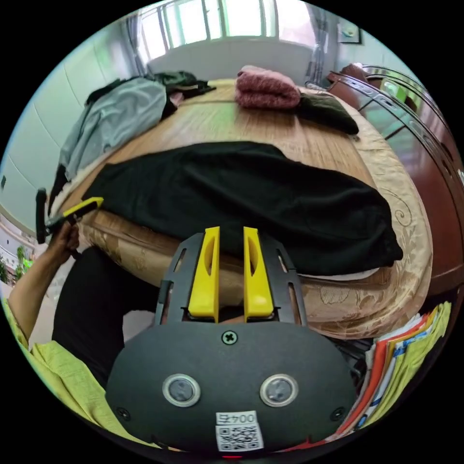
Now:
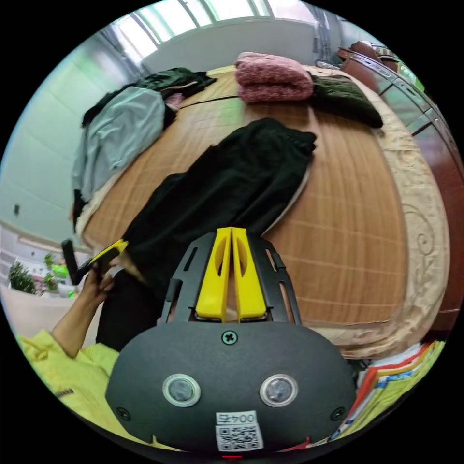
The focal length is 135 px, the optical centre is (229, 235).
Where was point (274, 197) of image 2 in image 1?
[258, 165]
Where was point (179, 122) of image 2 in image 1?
[176, 115]
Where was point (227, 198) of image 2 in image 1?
[217, 164]
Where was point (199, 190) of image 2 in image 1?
[192, 158]
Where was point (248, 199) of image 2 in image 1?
[236, 165]
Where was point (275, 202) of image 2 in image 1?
[259, 168]
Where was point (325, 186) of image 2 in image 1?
hidden
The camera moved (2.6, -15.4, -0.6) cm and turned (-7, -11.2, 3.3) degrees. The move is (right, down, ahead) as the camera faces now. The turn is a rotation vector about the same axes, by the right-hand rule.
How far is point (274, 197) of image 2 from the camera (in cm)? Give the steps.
Match in image 1: (258, 165)
Lens distortion: too large to triangulate
Depth by eye ≈ 30.7 cm
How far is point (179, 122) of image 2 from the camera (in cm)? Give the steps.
Match in image 1: (176, 115)
Lens distortion: too large to triangulate
Depth by eye ≈ 56.9 cm
